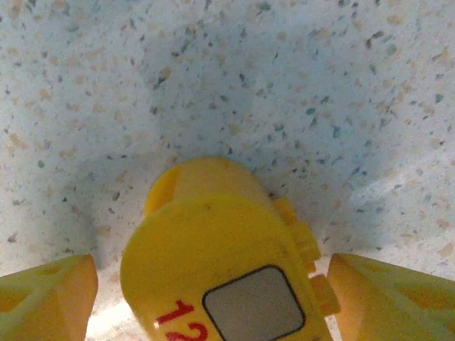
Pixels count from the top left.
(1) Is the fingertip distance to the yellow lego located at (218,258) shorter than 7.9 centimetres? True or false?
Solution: true
